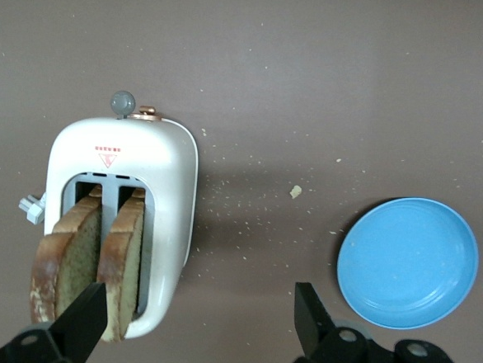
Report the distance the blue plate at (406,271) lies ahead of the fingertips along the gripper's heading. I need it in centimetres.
Roughly 29.7 centimetres ahead of the tips.

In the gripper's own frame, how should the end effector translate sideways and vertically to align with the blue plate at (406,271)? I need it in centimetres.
Go 28.4 centimetres right and 11.7 centimetres down.

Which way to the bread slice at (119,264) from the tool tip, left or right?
Left.

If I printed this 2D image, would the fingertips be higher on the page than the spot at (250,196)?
No.

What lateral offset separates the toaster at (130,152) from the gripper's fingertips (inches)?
Approximately 2.9 inches left.

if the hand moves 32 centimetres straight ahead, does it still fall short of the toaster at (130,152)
no

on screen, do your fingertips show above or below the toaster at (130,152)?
The fingertips appear below the toaster at (130,152) in the camera image.

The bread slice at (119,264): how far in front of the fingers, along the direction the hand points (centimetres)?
Estimated 7.1 centimetres.

